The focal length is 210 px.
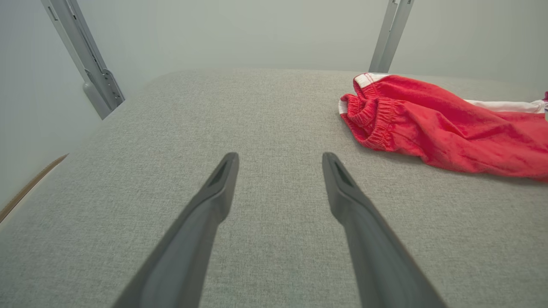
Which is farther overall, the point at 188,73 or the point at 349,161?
the point at 188,73

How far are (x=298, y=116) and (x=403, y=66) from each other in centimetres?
64.6

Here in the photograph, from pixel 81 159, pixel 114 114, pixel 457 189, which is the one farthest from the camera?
pixel 114 114

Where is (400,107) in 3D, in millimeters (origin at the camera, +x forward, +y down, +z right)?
(229, -44, 140)

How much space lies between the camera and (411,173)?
0.23 metres

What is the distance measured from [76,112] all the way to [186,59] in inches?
14.84

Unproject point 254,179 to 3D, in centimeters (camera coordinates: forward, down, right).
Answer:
(22.1, 3.5, -2.1)

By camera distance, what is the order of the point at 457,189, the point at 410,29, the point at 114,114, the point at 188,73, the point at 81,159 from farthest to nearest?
1. the point at 410,29
2. the point at 188,73
3. the point at 114,114
4. the point at 81,159
5. the point at 457,189

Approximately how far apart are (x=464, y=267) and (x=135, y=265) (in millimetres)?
273

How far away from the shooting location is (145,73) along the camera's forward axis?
2.526 feet

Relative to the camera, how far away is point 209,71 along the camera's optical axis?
1.453ft

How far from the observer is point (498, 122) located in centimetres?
22.7

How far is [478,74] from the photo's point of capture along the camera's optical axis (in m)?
0.72

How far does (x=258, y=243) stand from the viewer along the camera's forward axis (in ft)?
0.59

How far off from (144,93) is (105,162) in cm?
18.8

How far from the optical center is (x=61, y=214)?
196 millimetres

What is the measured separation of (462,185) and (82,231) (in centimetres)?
38.1

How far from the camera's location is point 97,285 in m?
0.15

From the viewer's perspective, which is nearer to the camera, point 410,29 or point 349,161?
point 349,161

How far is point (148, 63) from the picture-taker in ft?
2.44

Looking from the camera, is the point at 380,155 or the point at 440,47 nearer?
the point at 380,155

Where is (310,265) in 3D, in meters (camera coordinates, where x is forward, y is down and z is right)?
(0.168, 0.097, 0.029)
